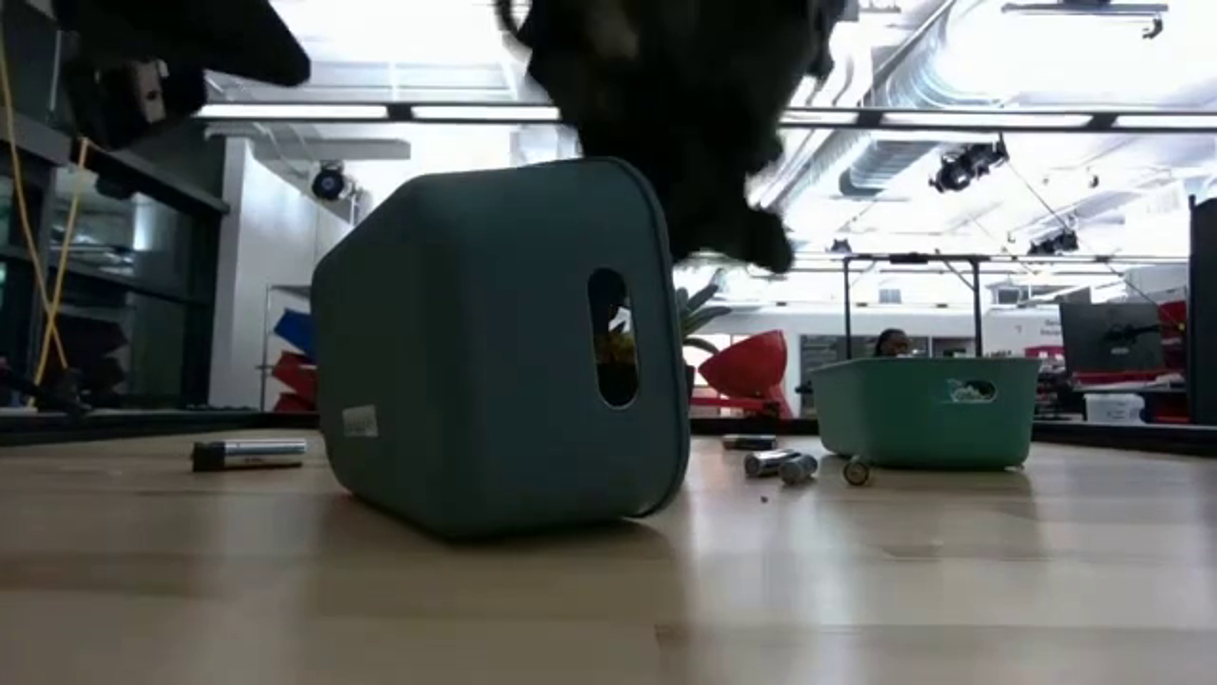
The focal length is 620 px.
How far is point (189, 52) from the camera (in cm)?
22.5
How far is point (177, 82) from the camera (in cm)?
30.5
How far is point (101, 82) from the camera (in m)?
0.271
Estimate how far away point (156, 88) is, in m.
0.283
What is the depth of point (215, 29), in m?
0.215
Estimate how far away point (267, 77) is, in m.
0.228
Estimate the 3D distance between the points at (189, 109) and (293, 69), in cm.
11.8
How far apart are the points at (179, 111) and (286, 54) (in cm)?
11.5
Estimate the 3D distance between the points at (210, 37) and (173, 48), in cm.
1.9
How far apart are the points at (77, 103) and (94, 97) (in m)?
0.009
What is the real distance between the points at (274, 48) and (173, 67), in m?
0.121
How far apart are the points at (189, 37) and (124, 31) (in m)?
0.023
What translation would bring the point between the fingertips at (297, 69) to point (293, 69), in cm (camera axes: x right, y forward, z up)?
0.0, -0.4, -0.2
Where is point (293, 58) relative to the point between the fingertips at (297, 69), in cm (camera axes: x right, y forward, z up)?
0.1, -0.4, 0.2
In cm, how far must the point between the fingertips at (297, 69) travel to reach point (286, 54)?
0.7
